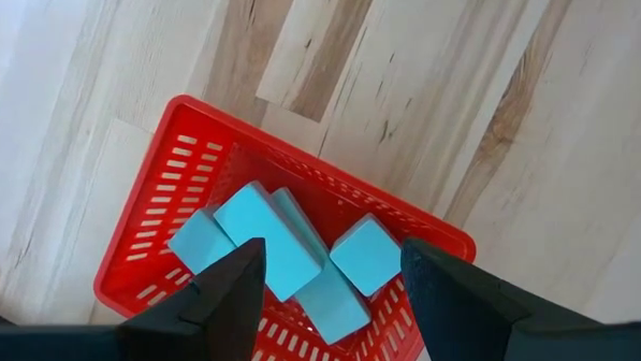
- Sideways distance, fingertips to the red bin at <154, 230>? I need it in centimeters. No need to be exact.
- left 9 centimeters
- What's the forward offset of the red bin at <154, 230> from the fingertips along the tool axis? I need it in centimeters. No need to be exact.
- 8 centimeters
